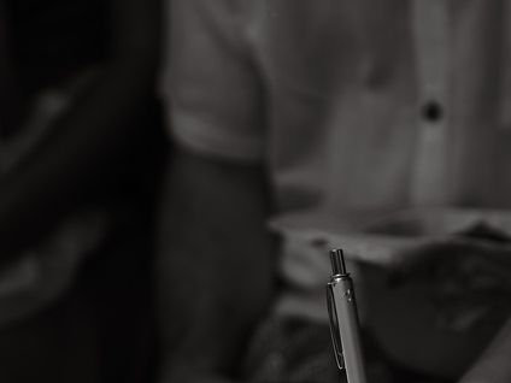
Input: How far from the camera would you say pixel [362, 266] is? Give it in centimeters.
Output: 95.2 centimeters from the camera.
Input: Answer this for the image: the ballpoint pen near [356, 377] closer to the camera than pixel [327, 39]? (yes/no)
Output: Yes.
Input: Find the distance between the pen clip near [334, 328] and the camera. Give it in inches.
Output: Roughly 29.3 inches.
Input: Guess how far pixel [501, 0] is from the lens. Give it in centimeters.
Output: 100.3 centimeters or so.
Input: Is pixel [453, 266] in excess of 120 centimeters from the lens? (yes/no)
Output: No.
